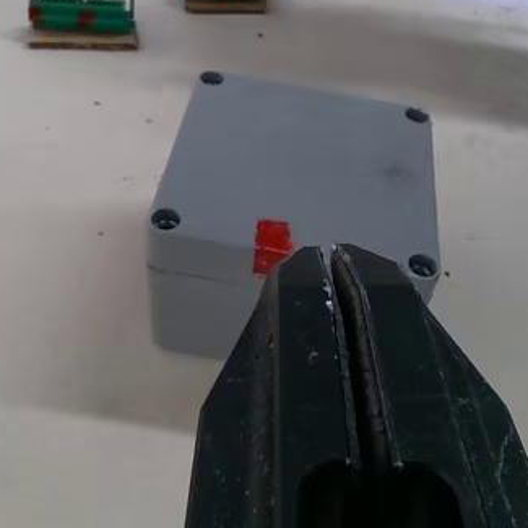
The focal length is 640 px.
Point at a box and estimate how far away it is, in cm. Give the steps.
Pixel: (278, 168)
Edge pixels: (149, 218), (434, 208)
Apparent size = sqrt((434 - 149)^2 + (218 - 208)^2) = 285 px
True size ≈ 7.8 cm
Depth = focal length * true size / apparent size = 640 * 7.8 / 285 = 17.5 cm
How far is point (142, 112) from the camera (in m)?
0.271
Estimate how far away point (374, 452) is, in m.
0.061
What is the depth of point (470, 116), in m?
0.296
